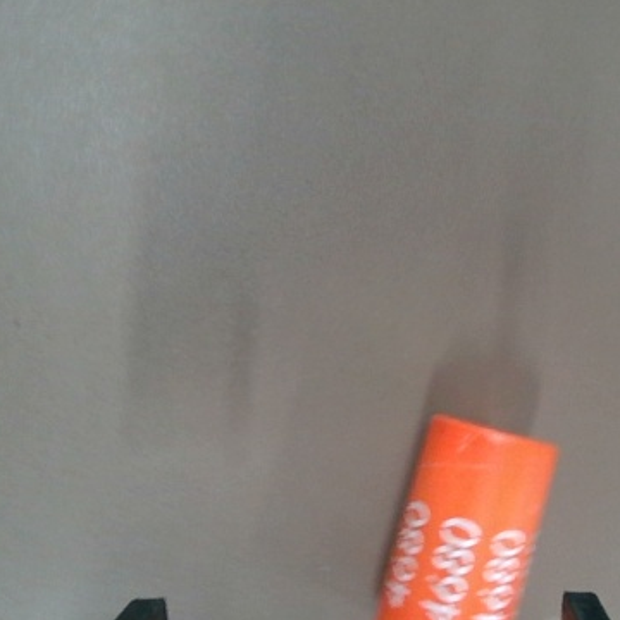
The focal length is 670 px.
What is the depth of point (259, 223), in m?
0.231
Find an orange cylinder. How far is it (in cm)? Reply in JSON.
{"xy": [457, 574], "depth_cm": 21.3}
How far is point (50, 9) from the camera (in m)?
0.210
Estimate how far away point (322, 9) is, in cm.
23.6
